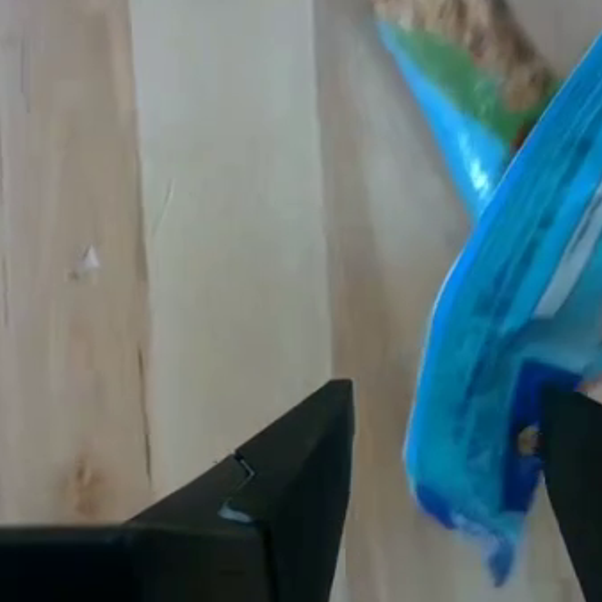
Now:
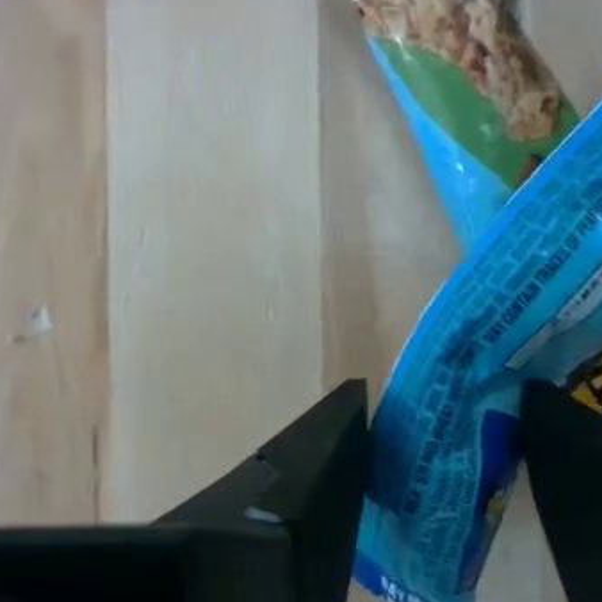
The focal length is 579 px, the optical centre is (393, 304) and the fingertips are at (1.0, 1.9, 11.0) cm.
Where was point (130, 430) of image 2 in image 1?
[171, 352]
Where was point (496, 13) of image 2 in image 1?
[489, 0]
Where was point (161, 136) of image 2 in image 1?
[183, 97]
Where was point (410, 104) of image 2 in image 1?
[416, 77]
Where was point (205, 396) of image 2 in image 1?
[233, 324]
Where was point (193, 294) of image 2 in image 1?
[218, 236]
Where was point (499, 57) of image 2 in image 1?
[494, 39]
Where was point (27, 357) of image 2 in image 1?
[81, 291]
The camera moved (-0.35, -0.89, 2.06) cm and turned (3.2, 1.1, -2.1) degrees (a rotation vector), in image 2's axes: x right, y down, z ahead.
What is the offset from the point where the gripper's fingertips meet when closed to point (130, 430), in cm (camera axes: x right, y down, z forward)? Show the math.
Same point in image 1: (171, 352)
Lens distortion: small
Without the rotation = (171, 352) rotated by (-3.2, -1.1, 2.1) degrees = (155, 377)
Parallax in y = 377 - 430 = -53 px
Pixels from centre = 377 - 304 = 73 px
Depth = (focal length · move down - pixels from centre · move ahead) / parallax = (579 · (-0.89) - 73 · 2.06) / (-53) = (-515.31 - 150.38) / (-53) = -665.69 / (-53) = 12.6 cm
Right of the camera = (x - centre x) · depth / focal length = (130 - 393) · 12.6 / 579 = -5.7 cm
Down from the camera = (y - centre y) · depth / focal length = (430 - 304) · 12.6 / 579 = 2.7 cm
From the fingertips = (right, down, depth) - fingertips = (-5.7, 2.7, 12.6) - (1.0, 1.9, 11.0) = (-6.7, 0.8, 1.6) cm
Between the fingers? no
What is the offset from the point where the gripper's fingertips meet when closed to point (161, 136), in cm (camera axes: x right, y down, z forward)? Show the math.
Same point in image 1: (183, 97)
Lens distortion: small
Without the rotation = (183, 97) rotated by (-3.2, -1.1, 2.1) degrees = (181, 124)
Parallax in x = 181 - 161 = 20 px
Pixels from centre = 181 - 393 = -212 px
Depth = (focal length · move right - pixels from centre · move ahead) / parallax = (579 · (-0.35) - (-212) · 2.06) / 20 = (-202.65 - (-436.72)) / 20 = 234.07 / 20 = 11.7 cm
Right of the camera = (x - centre x) · depth / focal length = (161 - 393) · 11.7 / 579 = -4.7 cm
Down from the camera = (y - centre y) · depth / focal length = (136 - 304) · 11.7 / 579 = -3.4 cm
From the fingertips = (right, down, depth) - fingertips = (-4.7, -3.4, 11.7) - (1.0, 1.9, 11.0) = (-5.7, -5.3, 0.7) cm
Between the fingers? no
